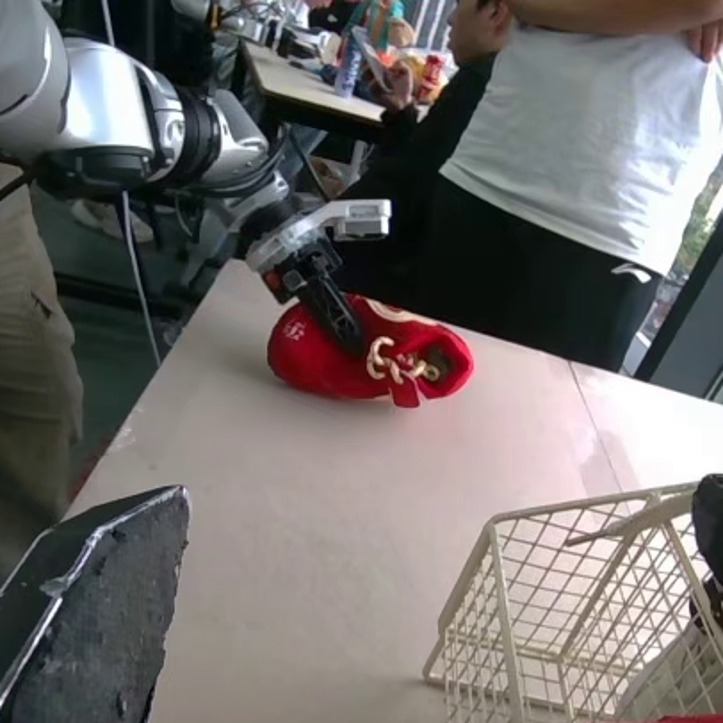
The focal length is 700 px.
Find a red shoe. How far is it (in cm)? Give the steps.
Location: (414, 357)
Edge pixels: (271, 337), (472, 364)
Size in pixels = √((472 - 271)² + (364 - 337)²) = 203 px
Actual size ≈ 15.4 cm
Depth = focal length × actual size / size in pixels = 700 × 15.4 / 203 = 53.1 cm
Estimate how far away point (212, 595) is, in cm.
36.6
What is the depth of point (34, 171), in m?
0.389
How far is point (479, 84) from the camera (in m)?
0.934
